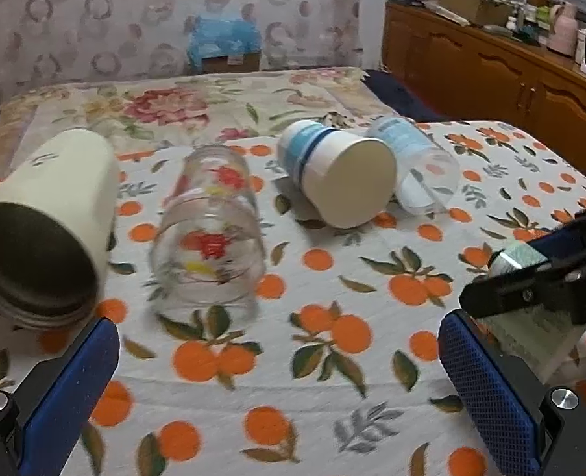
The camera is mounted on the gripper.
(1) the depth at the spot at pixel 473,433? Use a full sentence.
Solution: The estimated depth of the spot at pixel 473,433 from the camera is 18 cm.
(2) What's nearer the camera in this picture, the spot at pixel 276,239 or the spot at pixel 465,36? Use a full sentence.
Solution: Between the spot at pixel 276,239 and the spot at pixel 465,36, the lens is nearest to the spot at pixel 276,239.
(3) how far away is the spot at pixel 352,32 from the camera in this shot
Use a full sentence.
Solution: From the lens, the spot at pixel 352,32 is about 205 cm away.
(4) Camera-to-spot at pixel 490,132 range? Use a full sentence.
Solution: Along the camera's viewing axis, the spot at pixel 490,132 is 47 cm out.
